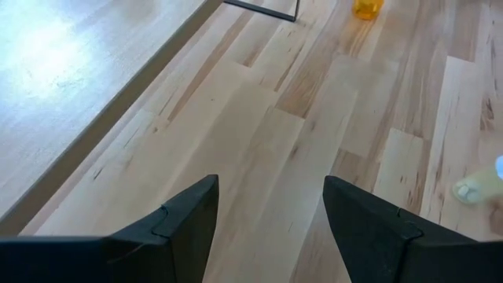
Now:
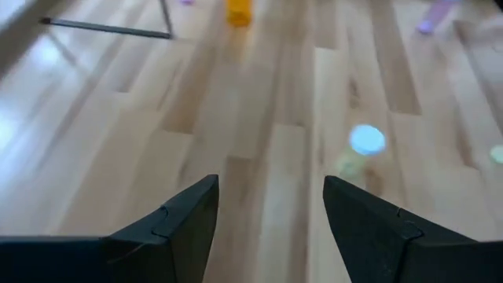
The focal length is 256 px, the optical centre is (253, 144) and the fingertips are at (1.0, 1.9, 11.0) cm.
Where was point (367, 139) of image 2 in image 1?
out of view
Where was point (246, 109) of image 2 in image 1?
[362, 106]
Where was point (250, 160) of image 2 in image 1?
[361, 158]
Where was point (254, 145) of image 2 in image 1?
[367, 143]
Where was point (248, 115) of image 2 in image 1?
[364, 112]
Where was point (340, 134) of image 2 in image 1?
[465, 155]
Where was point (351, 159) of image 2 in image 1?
[477, 185]
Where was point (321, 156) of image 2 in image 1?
[438, 173]
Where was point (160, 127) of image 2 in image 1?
[276, 106]
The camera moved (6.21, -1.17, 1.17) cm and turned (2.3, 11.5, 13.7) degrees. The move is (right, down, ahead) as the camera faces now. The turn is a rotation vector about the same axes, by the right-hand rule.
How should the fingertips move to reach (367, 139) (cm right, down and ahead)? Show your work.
In image 1: out of view, so can't triangulate
Estimated depth ≈ 21.1 cm
Right of the camera ≈ 9.5 cm
Down from the camera ≈ -0.3 cm
From the fingertips = (right, down, depth) − fingertips = (9.5, -0.3, 21.1) − (1.0, 1.9, 11.0) = (8.5, -2.2, 10.1) cm
Is that point where the fingertips would close? no
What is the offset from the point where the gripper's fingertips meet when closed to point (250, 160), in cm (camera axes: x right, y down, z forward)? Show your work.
In image 1: (361, 158)
Lens distortion: small
With the camera's turn undone = (361, 158) rotated by (-2.3, -11.5, -13.7) degrees = (306, 149)
Parallax in x = 306 − 250 = 56 px
Pixels from centre = 306 − 253 = 53 px
Depth = (focal length × move right − pixels from centre × move ahead) ÷ parallax = (256 × 6.21 − 53 × 1.17) ÷ 56 = (1589.76 − 62.01) ÷ 56 = 1527.75 ÷ 56 = 27.3 cm
Right of the camera = (x − centre x) × depth ÷ focal length = (250 − 253) × 27.3 ÷ 256 = -0.3 cm
Down from the camera = (y − centre y) × depth ÷ focal length = (160 − 144) × 27.3 ÷ 256 = 1.7 cm
From the fingertips = (right, down, depth) − fingertips = (-0.3, 1.7, 27.3) − (1.0, 1.9, 11.0) = (-1.3, -0.2, 16.3) cm
Is that point where the fingertips would close? no
